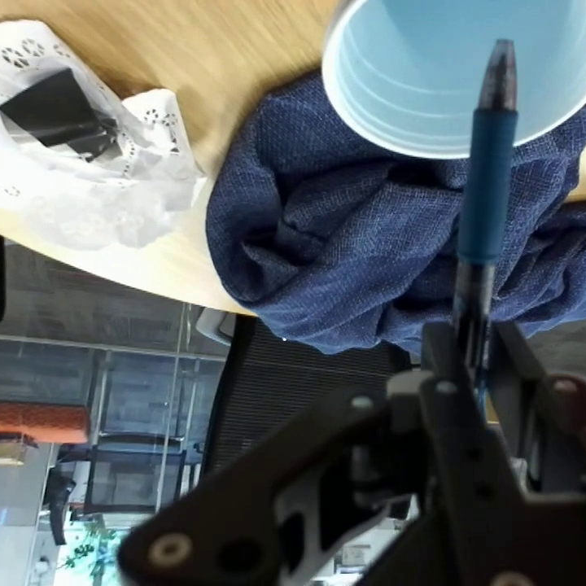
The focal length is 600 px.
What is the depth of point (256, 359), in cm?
114.2
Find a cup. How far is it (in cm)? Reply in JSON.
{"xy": [408, 47], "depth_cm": 24.3}
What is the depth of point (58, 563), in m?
4.275
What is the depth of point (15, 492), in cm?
417.7
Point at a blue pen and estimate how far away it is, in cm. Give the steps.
Pixel: (487, 190)
Edge pixels: (460, 217), (504, 222)
Size in pixels = sqrt((504 - 460)**2 + (222 - 217)**2) = 44 px
Physical size ~ 1.1 cm
Distance = focal length * physical size / size in pixels = 600 * 1.1 / 44 = 15.0 cm
